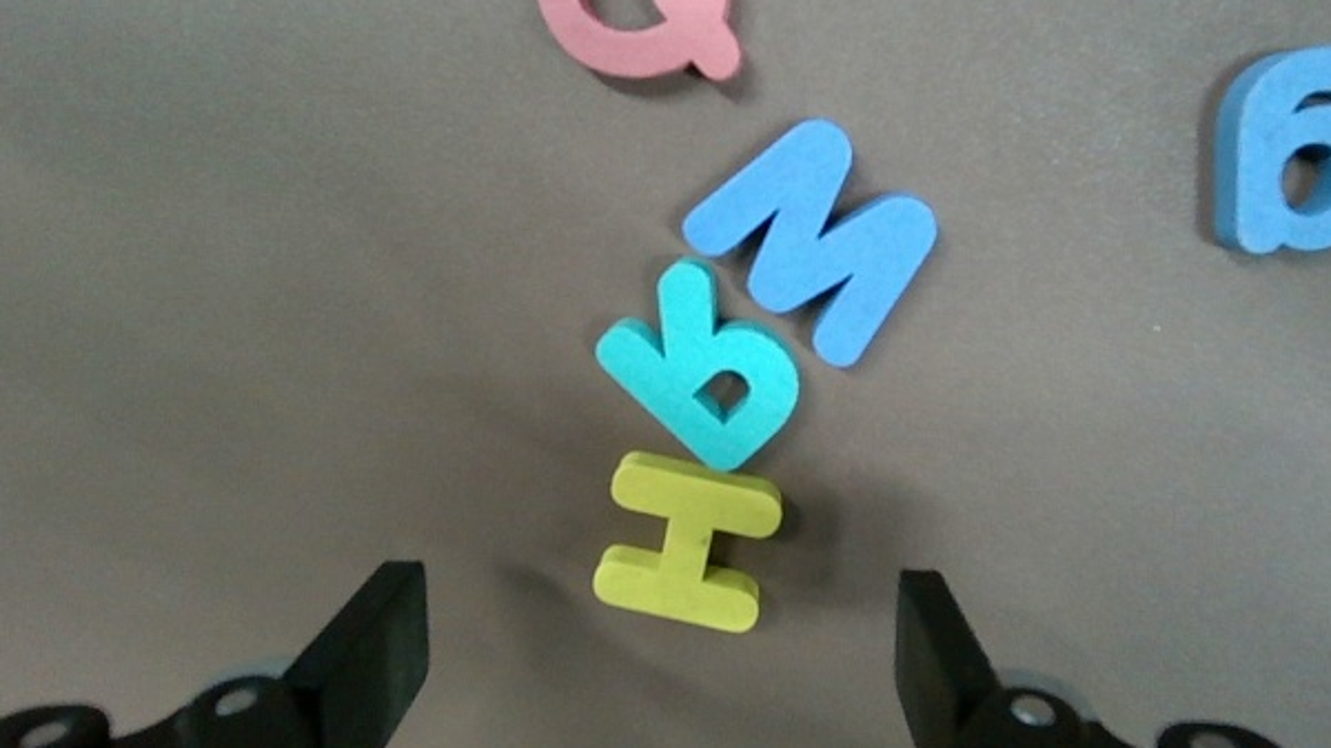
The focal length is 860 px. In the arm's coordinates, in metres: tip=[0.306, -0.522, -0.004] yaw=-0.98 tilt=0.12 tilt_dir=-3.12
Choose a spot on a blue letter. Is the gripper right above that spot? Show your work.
Blue letter: pixel (875, 249)
Going straight down, the gripper lands at: (662, 616)
Gap right in the picture ≈ 0.038 m
Gap up in the picture ≈ 0.071 m
Picture right, in the arm's axes = (cos(yaw), sin(yaw)) = (cos(-0.98), sin(-0.98)) = (0.557, -0.830)
Picture up, in the arm's axes = (-sin(yaw), cos(yaw)) = (0.830, 0.557)
Move = gap right · picture right + gap up · picture up = 0.038 · (0.557, -0.830) + 0.071 · (0.830, 0.557) = (0.080, 0.008) m
Goal = tip + move = (0.306, -0.522) + (0.080, 0.008) = (0.386, -0.514) m
Length of the move = √(0.080² + 0.008²) = 0.080 m
Lined up (within 0.02 m)? 0.080 ≥ 0.02, so no
